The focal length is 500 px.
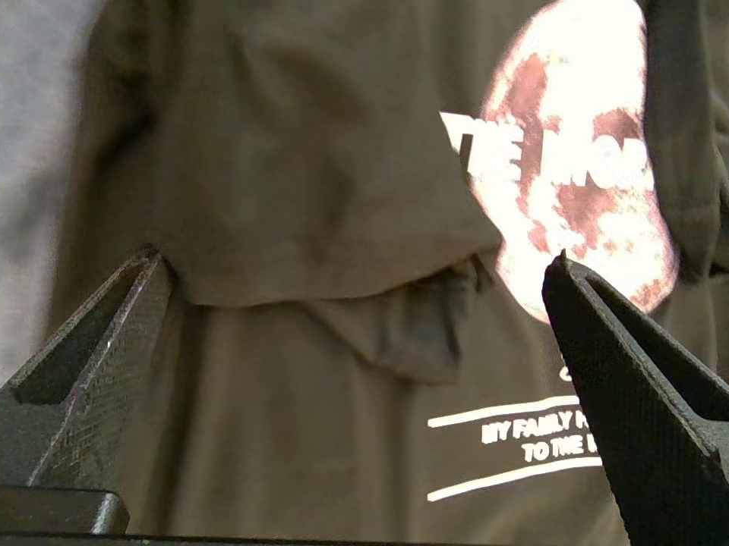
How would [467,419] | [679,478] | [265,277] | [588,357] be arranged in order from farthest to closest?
[467,419], [265,277], [588,357], [679,478]

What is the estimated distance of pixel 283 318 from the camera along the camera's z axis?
14.1cm

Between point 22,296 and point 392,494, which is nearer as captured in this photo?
point 22,296

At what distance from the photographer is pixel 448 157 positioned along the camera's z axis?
16.8 centimetres

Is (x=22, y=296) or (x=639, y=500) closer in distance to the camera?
(x=639, y=500)

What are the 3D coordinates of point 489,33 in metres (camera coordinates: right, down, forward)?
(0.043, -0.084, 0.178)

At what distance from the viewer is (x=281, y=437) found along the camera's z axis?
14.3 cm

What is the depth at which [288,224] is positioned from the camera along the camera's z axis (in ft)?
0.42

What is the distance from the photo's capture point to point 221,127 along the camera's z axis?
11.7 centimetres

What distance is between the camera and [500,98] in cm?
18.6

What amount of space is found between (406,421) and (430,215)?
7.0 centimetres

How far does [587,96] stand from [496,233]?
3.09 inches

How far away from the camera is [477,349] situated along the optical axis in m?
0.19

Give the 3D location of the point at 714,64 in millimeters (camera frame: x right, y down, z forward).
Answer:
(163, -98, 246)

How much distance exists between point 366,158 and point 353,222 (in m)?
0.02

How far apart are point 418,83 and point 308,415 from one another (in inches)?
4.37

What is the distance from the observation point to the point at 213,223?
11.9cm

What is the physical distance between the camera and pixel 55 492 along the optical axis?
0.188 ft

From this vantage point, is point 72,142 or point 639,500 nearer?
point 639,500

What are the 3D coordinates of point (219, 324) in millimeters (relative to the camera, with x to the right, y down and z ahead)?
(-40, 14, 130)

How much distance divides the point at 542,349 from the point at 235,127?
150 mm

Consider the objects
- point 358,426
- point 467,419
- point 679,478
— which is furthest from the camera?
point 467,419

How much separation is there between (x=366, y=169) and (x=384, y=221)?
16 millimetres
